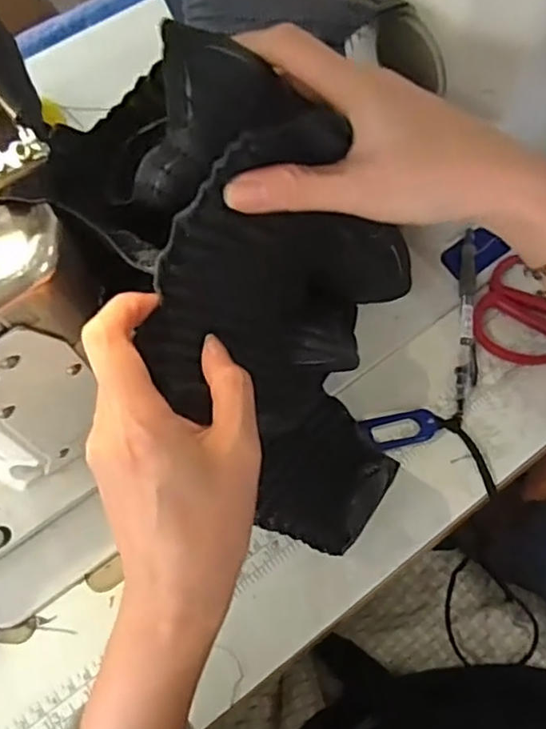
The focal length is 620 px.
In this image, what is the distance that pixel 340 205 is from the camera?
0.280 m

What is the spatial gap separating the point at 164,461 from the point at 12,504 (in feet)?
0.607

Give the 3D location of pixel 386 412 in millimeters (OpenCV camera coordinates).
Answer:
(76, 33, 405)

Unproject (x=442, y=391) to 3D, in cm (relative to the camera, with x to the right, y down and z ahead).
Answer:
(11.5, 2.0, 41.0)

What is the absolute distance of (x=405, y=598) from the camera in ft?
1.674

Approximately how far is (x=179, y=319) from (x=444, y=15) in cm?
19.5

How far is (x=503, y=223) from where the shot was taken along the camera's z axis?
0.903 feet

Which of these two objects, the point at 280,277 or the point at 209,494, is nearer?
the point at 209,494

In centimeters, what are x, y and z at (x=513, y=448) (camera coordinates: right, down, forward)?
(15.7, 5.5, 38.6)

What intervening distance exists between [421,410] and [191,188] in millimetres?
205

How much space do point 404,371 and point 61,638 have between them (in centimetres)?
27.1

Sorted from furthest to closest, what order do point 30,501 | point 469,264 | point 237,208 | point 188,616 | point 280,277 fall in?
point 469,264 > point 30,501 > point 280,277 > point 237,208 > point 188,616

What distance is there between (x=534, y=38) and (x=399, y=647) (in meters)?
0.434

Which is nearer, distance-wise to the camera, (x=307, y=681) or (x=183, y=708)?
(x=183, y=708)

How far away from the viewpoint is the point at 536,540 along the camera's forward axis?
56.3cm

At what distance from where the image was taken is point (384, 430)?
403mm

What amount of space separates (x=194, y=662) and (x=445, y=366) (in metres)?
0.251

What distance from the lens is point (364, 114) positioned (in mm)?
277

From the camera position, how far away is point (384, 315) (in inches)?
16.99

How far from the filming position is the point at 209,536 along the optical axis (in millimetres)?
254

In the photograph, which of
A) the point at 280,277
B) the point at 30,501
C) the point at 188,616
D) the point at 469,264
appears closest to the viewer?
the point at 188,616

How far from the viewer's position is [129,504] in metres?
0.251

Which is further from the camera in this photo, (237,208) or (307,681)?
(307,681)
